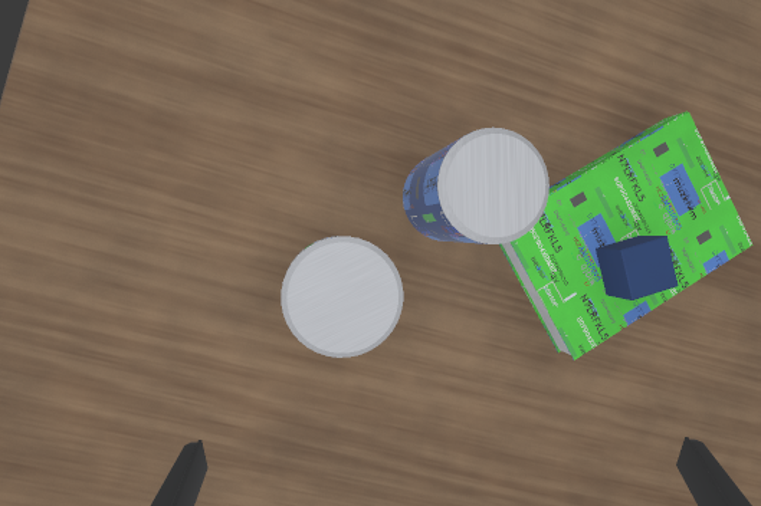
- sideways offset the can @ x=341, y=296 vs gripper
- Left: 49 mm.
- How big is the gap between the gripper tips and the block?
- 321 mm.
- Verify: TCP axis passes within 19 mm of the can @ x=478, y=189. Answer yes or no.
- No.
